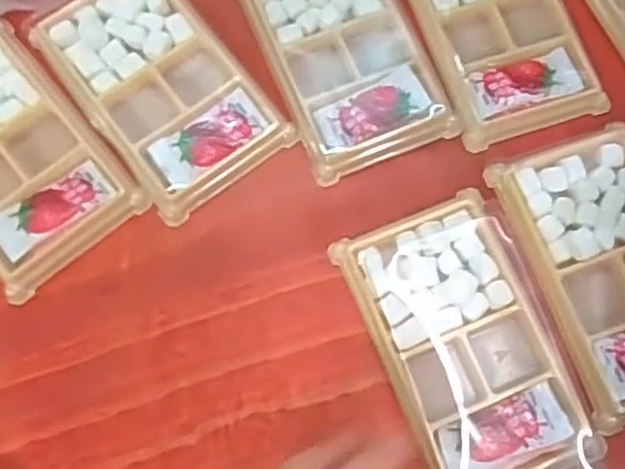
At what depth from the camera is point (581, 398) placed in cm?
30.7

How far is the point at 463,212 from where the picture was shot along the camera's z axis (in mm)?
330

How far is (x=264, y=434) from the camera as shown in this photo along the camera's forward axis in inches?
12.33

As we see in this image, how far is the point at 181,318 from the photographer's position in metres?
0.328

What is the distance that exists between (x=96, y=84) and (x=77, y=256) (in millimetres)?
90

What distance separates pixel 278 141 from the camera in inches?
13.78

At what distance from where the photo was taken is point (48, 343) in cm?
33.1

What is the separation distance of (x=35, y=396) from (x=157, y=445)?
0.061 m

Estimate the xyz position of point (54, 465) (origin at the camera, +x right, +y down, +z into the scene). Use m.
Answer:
(-0.115, 0.104, 0.314)

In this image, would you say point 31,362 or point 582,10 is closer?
point 31,362

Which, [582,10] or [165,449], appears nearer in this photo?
[165,449]

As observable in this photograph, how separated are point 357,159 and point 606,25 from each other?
15.9 cm

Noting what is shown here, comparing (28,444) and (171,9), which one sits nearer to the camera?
(28,444)

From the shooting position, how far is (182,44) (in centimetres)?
36.4

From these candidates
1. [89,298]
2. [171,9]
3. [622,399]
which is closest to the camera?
[622,399]

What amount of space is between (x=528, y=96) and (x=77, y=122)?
23.1 centimetres

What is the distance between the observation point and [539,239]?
323 millimetres

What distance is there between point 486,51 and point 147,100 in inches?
7.09

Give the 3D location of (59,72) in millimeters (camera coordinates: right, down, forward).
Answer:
(-132, -85, 362)

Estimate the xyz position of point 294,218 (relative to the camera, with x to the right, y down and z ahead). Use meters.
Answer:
(-0.009, -0.008, 0.342)

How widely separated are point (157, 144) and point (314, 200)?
83 mm

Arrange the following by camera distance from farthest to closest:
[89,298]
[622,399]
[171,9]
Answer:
[171,9] > [89,298] > [622,399]

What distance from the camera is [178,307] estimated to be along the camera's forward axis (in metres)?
0.330
